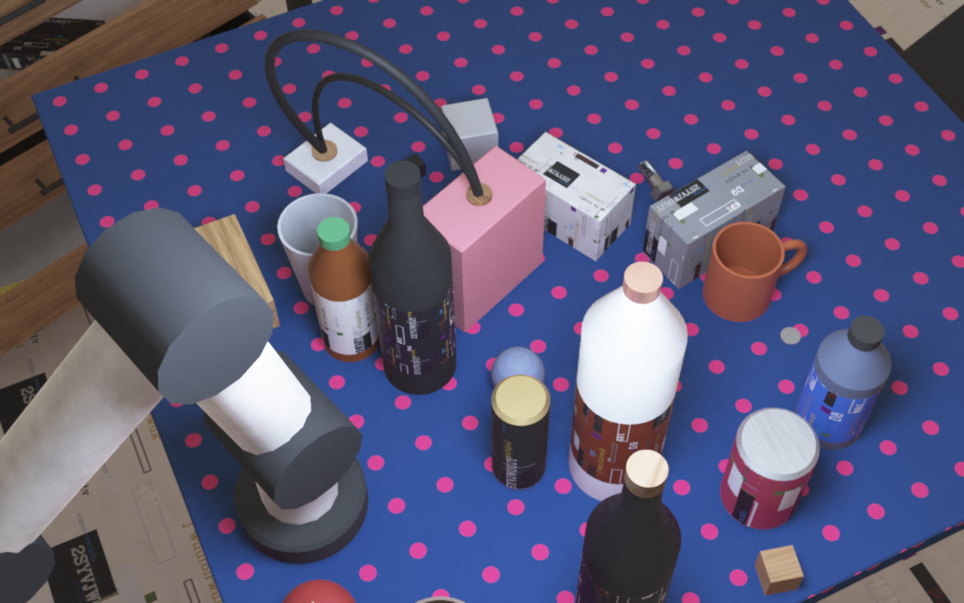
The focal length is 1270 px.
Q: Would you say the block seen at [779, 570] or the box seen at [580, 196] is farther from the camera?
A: The box.
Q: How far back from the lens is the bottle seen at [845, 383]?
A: 116 cm.
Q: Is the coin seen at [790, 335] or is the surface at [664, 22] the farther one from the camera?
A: The surface at [664, 22].
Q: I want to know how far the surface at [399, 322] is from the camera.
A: 119 cm.
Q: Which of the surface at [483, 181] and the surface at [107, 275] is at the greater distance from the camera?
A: The surface at [483, 181].
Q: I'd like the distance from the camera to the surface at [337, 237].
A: 118 cm.
